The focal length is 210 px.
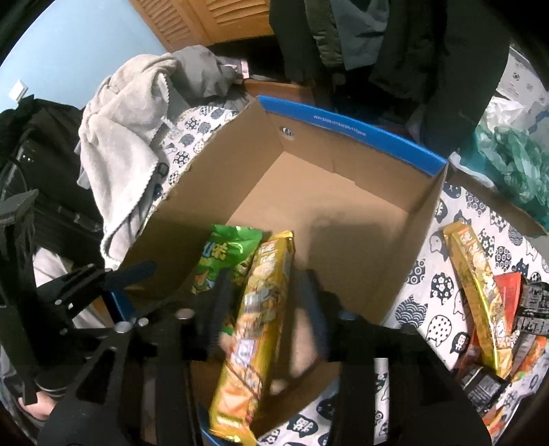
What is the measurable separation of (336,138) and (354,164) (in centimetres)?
4.1

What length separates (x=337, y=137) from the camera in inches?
8.11

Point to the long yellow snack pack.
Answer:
[261, 316]

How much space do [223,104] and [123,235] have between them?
0.611m

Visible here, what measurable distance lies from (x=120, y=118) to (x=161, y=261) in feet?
1.098

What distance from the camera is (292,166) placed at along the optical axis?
0.307 meters

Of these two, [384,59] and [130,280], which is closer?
[130,280]

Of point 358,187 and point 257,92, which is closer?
point 358,187

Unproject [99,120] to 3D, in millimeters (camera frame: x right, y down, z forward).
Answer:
(-343, -210, 297)

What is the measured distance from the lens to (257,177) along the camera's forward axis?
310mm

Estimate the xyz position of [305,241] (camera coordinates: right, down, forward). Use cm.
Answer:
(4.9, 2.4, 25.9)

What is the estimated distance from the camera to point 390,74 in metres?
0.320

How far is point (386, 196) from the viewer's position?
230mm

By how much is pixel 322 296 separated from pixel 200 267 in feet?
0.565

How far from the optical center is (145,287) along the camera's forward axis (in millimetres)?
241

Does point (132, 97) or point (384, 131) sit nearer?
point (384, 131)

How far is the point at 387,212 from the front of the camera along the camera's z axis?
0.768 ft

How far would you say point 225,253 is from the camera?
0.232 metres
